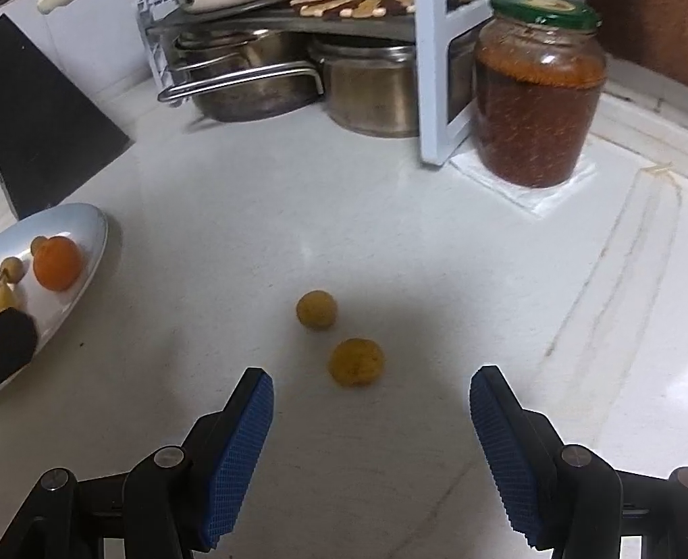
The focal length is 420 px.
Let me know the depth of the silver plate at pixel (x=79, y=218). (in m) 0.335 m
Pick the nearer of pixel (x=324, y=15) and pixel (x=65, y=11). pixel (x=324, y=15)
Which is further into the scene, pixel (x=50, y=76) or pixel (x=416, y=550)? pixel (x=50, y=76)
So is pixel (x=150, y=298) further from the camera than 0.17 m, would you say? yep
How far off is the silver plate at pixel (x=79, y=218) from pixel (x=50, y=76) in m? 0.168 m
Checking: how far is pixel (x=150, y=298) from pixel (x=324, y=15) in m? 0.254 m
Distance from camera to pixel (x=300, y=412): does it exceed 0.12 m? yep
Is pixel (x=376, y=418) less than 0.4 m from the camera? yep
